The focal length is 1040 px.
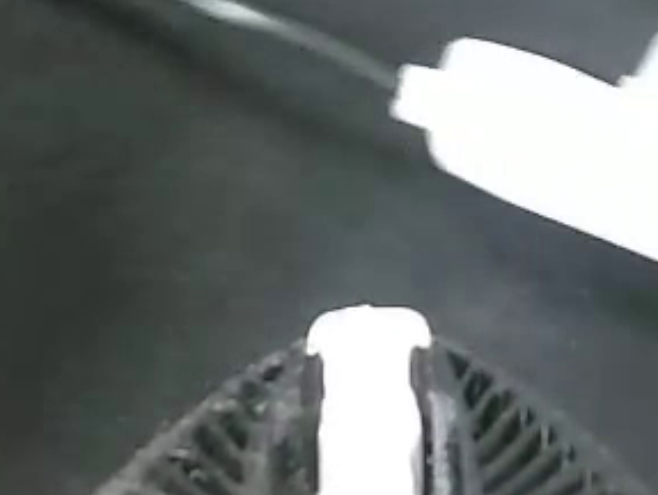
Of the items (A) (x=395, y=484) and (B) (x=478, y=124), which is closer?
(A) (x=395, y=484)

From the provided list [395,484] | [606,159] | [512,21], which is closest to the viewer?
[395,484]

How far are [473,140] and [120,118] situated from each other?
2.69 inches

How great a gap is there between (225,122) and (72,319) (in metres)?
0.05

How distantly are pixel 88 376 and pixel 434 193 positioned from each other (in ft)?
0.24

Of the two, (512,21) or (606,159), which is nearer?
(606,159)

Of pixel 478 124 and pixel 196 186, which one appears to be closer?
pixel 478 124

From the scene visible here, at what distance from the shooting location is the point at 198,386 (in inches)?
7.97

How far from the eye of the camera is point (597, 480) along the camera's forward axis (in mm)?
100

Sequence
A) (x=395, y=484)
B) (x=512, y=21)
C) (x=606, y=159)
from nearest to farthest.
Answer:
(x=395, y=484)
(x=606, y=159)
(x=512, y=21)

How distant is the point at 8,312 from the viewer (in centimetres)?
20.3

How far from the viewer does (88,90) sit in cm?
20.3

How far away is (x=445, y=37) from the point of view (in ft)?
0.66

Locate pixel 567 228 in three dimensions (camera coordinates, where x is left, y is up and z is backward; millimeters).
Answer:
(-47, 4, -201)

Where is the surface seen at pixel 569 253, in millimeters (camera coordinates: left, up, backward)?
(-47, -1, -201)

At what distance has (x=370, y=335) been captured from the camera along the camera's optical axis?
5.23 inches

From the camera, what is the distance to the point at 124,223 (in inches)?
7.98

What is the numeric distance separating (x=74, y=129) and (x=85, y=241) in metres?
0.02

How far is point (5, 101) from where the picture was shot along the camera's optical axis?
20.3cm

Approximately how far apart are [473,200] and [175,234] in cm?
5.8

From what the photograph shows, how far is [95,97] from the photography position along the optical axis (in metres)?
0.20

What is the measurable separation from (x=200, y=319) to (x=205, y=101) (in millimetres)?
42

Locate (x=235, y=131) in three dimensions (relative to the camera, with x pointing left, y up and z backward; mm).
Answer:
(18, 22, -202)
